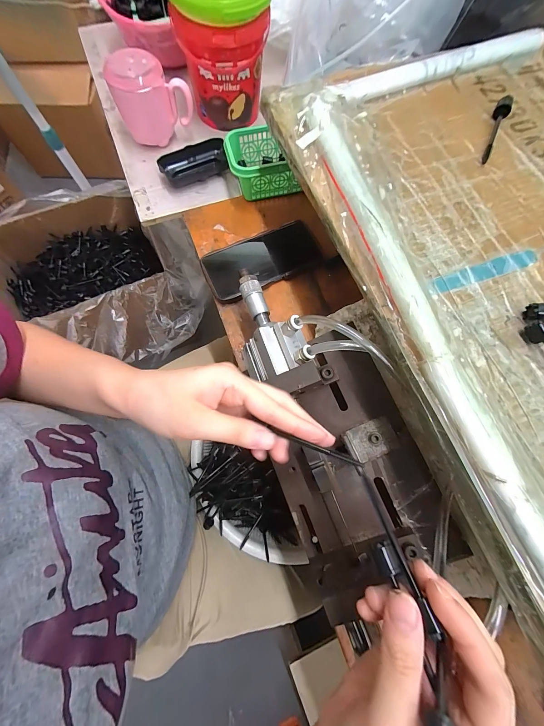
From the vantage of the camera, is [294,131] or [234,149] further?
[234,149]

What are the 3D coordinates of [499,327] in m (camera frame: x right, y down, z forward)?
(0.194, -0.030, 0.230)

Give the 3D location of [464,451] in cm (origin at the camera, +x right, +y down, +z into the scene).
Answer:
(13.6, 6.3, 19.1)

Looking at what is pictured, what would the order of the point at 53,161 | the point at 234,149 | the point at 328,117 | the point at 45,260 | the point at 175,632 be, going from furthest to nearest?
the point at 53,161, the point at 45,260, the point at 234,149, the point at 175,632, the point at 328,117

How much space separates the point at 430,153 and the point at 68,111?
147.5cm

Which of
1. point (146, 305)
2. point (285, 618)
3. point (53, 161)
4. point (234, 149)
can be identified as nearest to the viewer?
point (234, 149)

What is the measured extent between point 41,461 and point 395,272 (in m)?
0.290

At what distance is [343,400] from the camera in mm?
296

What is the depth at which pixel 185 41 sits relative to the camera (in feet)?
1.169

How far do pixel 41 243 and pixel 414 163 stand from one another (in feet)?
3.154

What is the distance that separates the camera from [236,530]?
1.507 feet

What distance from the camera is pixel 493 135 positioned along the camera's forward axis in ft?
0.938

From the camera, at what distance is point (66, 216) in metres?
0.753

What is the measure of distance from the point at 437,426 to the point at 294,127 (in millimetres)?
319

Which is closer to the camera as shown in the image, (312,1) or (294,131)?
(294,131)

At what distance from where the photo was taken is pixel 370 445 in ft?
0.907

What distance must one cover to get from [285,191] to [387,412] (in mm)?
364

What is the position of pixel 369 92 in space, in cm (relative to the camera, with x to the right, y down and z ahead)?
(10.5, -29.2, 29.1)

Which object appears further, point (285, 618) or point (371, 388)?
point (285, 618)

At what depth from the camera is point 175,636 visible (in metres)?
0.356

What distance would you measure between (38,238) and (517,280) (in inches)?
41.74

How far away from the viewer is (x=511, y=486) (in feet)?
0.587

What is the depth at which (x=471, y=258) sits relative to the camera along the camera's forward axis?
24.6 centimetres
